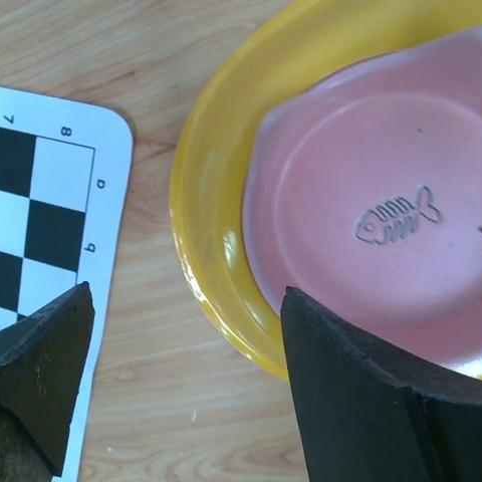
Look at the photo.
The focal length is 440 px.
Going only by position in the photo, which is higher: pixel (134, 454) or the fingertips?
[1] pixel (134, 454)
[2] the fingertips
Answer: [2]
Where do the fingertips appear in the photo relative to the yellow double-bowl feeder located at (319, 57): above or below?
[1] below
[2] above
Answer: [1]
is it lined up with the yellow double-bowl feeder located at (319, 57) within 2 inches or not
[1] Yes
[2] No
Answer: [2]
